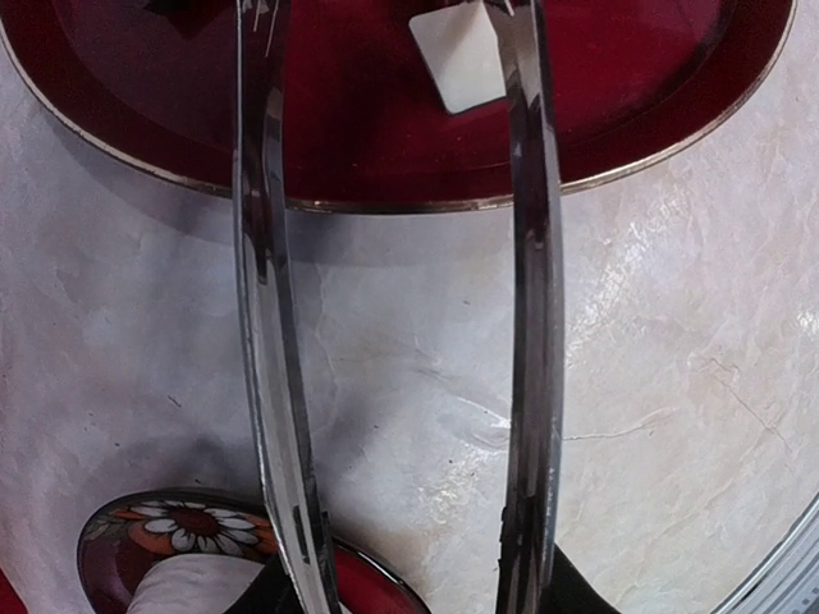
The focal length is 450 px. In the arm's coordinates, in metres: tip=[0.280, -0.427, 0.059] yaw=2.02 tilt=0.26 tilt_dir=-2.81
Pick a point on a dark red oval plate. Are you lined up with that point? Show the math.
Dark red oval plate: pixel (649, 73)
Going straight down, the gripper lands at: (409, 435)
Offset right in the image ≈ 0.078 m
Offset up in the image ≈ 0.117 m
Image right, in the arm's axes = (cos(yaw), sin(yaw)) = (cos(2.02), sin(2.02)) = (-0.434, 0.901)
Image up, in the arm's axes = (-sin(yaw), cos(yaw)) = (-0.901, -0.434)
Move = offset right * image right + offset up * image up = 0.078 * (-0.434, 0.901) + 0.117 * (-0.901, -0.434) = (-0.139, 0.020) m
New position = tip + move = (0.280, -0.427) + (-0.139, 0.020) = (0.141, -0.407) m
Distance to move = sqrt((-0.139)^2 + 0.020^2) = 0.140 m
Lined up (within 0.02 m)? 0.140 >= 0.02, so no
